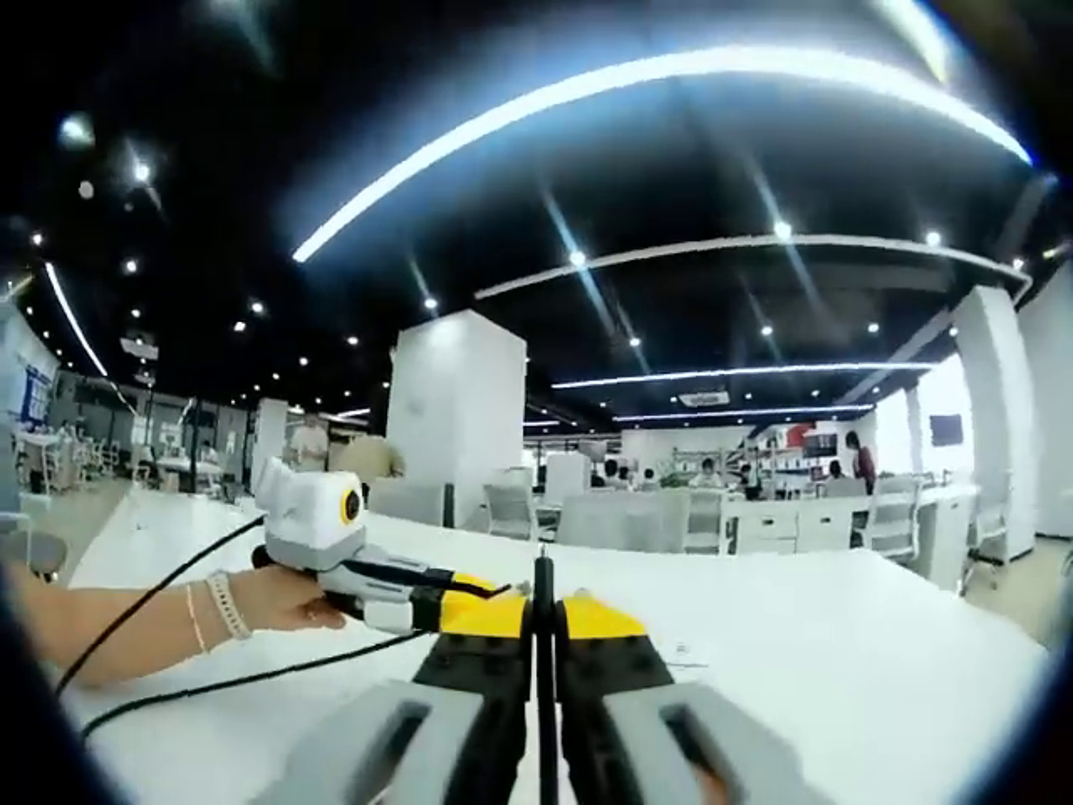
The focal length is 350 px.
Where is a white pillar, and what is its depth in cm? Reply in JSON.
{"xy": [456, 406], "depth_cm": 306.0}
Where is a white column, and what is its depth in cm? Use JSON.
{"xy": [274, 443], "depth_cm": 616.9}
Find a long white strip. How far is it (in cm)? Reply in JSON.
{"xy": [482, 126], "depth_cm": 120.4}
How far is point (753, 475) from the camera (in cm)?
483.5
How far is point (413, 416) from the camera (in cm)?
328.2
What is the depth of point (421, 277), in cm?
327.2
